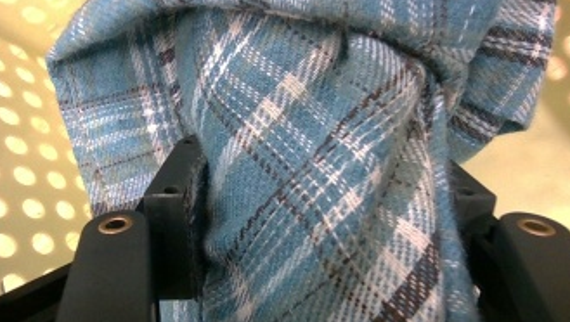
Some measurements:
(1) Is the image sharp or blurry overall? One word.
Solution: Blurry
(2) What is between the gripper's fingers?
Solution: A blue plaid cloth
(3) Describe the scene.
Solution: A black two-fingered gripper holds a bunched blue plaid cloth with white and dark stripes. Behind it is a pale yellowish surface with rows of light round spots on the left.
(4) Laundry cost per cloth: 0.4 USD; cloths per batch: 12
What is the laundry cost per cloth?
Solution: The laundry cost is 0.4 USD per cloth.
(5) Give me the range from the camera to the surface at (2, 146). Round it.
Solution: Approximately 6 inches
